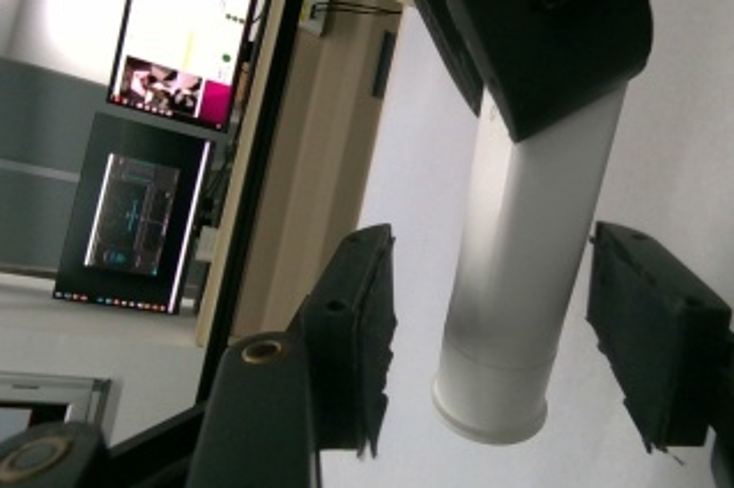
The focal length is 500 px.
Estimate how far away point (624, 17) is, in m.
0.068
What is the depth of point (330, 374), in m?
0.071
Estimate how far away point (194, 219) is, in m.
1.713
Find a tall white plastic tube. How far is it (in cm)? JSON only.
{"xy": [537, 176], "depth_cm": 8.4}
